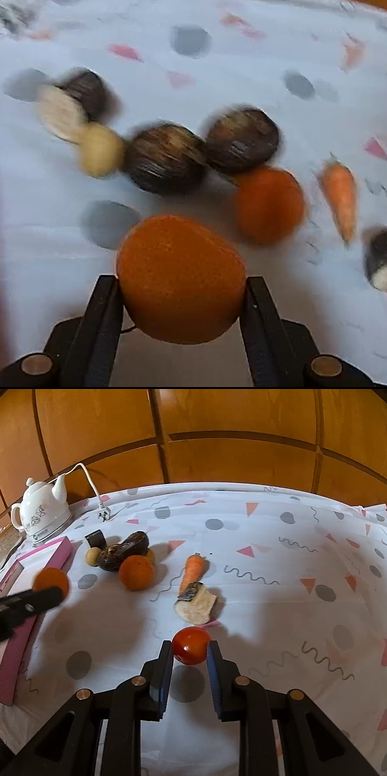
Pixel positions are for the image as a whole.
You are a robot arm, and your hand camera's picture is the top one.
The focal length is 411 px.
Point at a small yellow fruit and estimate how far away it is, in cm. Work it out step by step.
Position in the image: (101, 151)
Edges: (94, 177), (106, 126)
Apparent size = √((106 - 94)² + (177 - 126)²) = 52 px
Physical size ≈ 2.7 cm
Depth = focal length · physical size / apparent size = 411 · 2.7 / 52 = 21.3 cm
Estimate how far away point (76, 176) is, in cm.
21.6
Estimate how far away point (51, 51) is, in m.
0.280
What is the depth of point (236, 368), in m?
0.163
